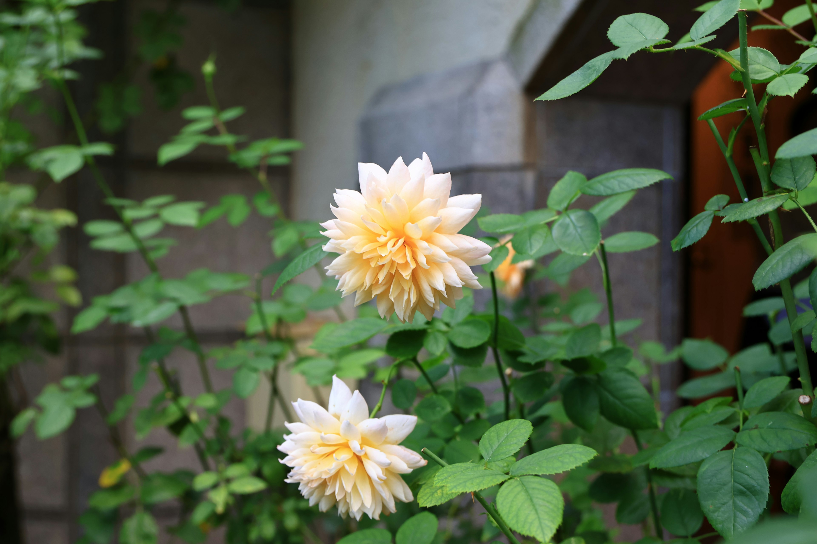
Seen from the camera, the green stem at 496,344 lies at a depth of 25.1 inches.
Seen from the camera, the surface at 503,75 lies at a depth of 44.4 inches.
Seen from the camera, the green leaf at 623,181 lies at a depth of 23.3 inches.
